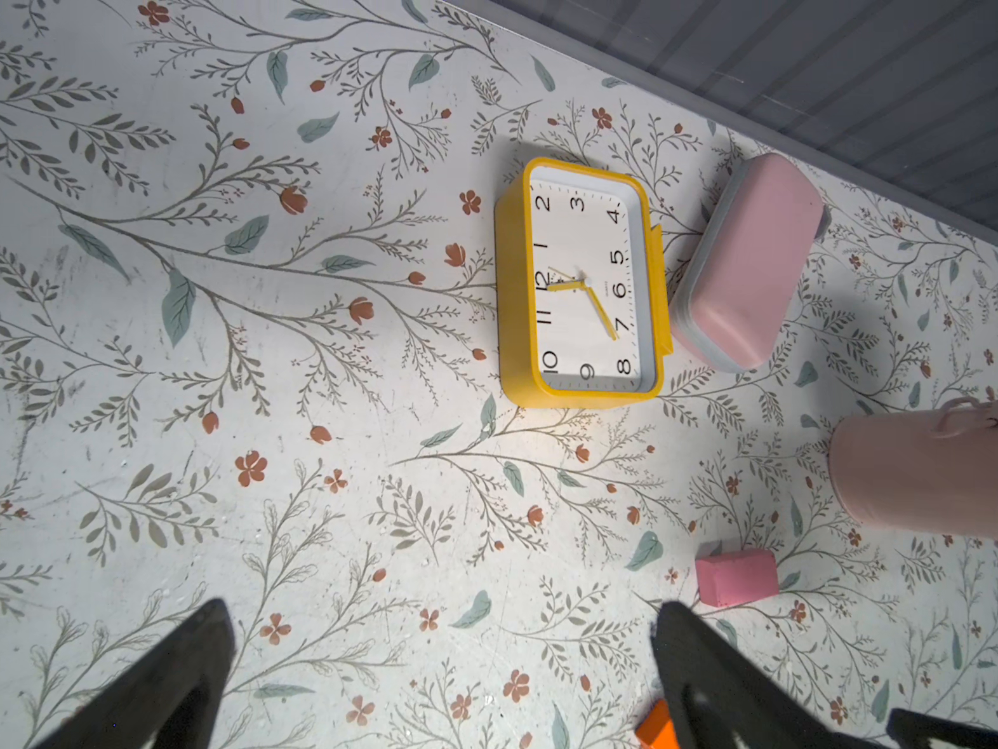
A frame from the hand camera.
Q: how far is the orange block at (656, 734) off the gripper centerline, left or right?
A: Just about 13.1 centimeters to the right.
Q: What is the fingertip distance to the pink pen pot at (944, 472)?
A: My estimate: 40.2 centimeters.
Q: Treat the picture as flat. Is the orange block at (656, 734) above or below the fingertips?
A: The orange block at (656, 734) appears below the fingertips in the picture.
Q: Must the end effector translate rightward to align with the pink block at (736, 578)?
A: yes
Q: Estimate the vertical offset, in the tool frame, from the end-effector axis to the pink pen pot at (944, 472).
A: Go 9.9 centimeters down.
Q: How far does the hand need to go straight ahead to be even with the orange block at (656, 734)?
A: Something like 8.2 centimeters.
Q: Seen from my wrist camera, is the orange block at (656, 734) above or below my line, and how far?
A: I'd say 21.6 centimeters down.
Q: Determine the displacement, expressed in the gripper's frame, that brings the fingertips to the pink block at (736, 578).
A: Move 20.2 centimeters to the right, 16.1 centimeters down and 14.5 centimeters forward.
